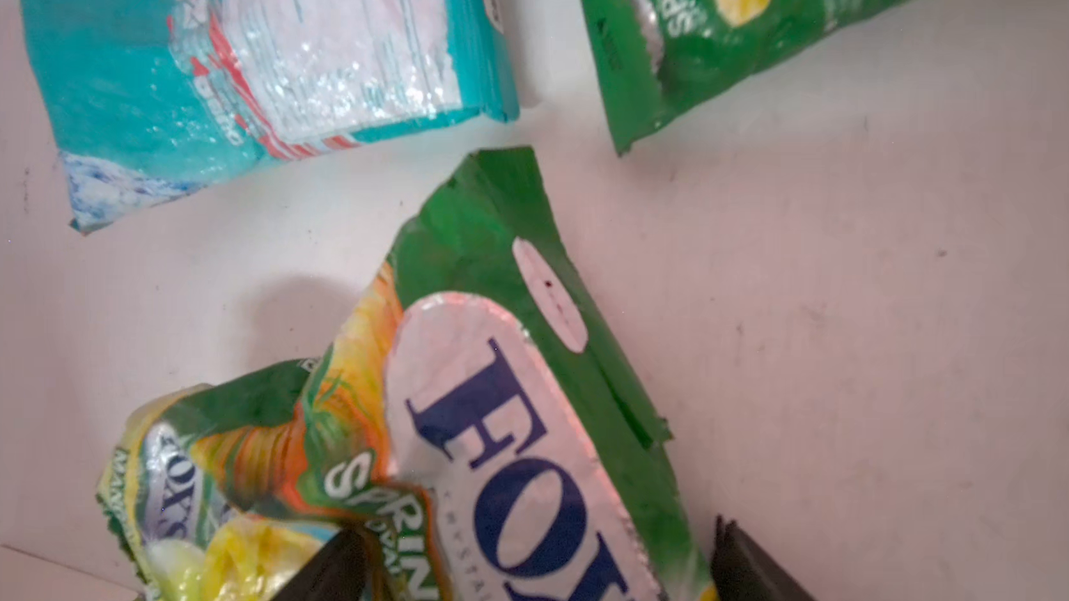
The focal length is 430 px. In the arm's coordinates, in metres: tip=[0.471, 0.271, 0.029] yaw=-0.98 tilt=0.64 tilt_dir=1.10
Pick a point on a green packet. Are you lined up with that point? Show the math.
Green packet: pixel (702, 2)
Going straight down, the gripper lands at: (537, 555)
Gap right in the picture ≈ 0.036 m
Gap up in the picture ≈ 0.102 m
Picture right, in the arm's axes = (cos(yaw), sin(yaw)) = (cos(-0.98), sin(-0.98)) = (0.557, -0.830)
Picture up, in the arm's axes = (-sin(yaw), cos(yaw)) = (0.830, 0.557)
Move = gap right × picture right + gap up × picture up = 0.036 × (0.557, -0.830) + 0.102 × (0.830, 0.557) = (0.105, 0.027) m
Target = tip + move = (0.471, 0.271) + (0.105, 0.027) = (0.576, 0.298) m
Distance to move = √(0.105² + 0.027²) = 0.108 m
Lined up (within 0.02 m)? 0.108 ≥ 0.02, so no
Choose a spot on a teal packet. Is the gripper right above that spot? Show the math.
Teal packet: pixel (229, 50)
Going straight down, the gripper lands at: (537, 555)
Gap right in the picture ≈ -0.075 m
Gap up in the picture ≈ 0.112 m
Picture right, in the arm's axes = (cos(yaw), sin(yaw)) = (cos(-0.98), sin(-0.98)) = (0.557, -0.830)
Picture up, in the arm's axes = (-sin(yaw), cos(yaw)) = (0.830, 0.557)
Move = gap right × picture right + gap up × picture up = -0.075 × (0.557, -0.830) + 0.112 × (0.830, 0.557) = (0.051, 0.125) m
Target = tip + move = (0.471, 0.271) + (0.051, 0.125) = (0.522, 0.396) m
Distance to move = √(0.051² + 0.125²) = 0.135 m
Lined up (within 0.02 m)? 0.135 ≥ 0.02, so no
